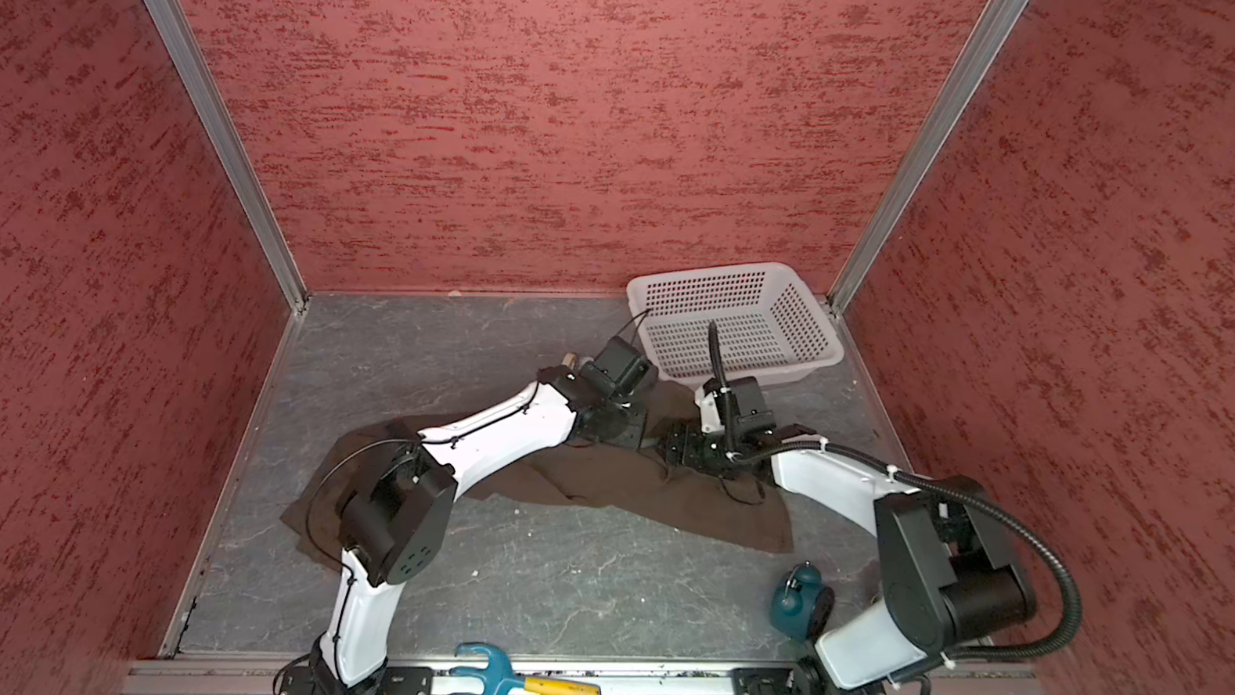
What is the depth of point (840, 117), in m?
0.959
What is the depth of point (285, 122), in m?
0.966
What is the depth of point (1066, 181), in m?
0.739
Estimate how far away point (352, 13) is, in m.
0.829
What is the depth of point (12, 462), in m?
0.597
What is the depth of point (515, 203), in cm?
108.3
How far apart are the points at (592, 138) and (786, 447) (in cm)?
60.8
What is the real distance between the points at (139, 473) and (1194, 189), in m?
1.302
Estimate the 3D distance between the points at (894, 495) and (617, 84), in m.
0.710
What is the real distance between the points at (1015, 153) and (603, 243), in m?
0.657
